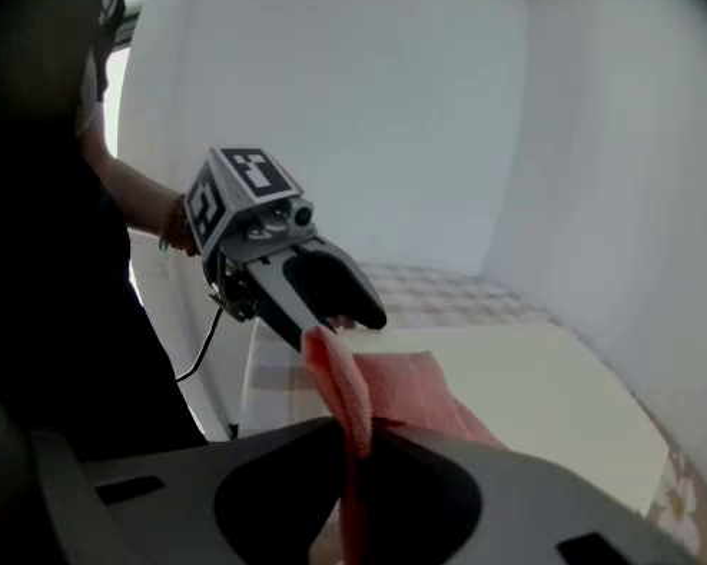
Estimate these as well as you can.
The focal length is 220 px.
Any cloth in view? Return a boolean. -> True
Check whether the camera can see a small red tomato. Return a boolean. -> False
